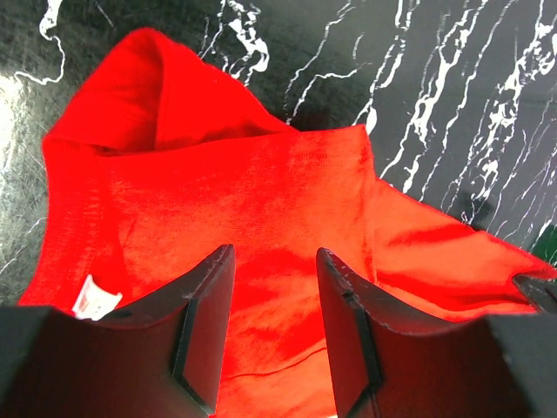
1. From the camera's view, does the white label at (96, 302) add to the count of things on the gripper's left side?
yes
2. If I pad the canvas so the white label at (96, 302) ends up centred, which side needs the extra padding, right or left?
left
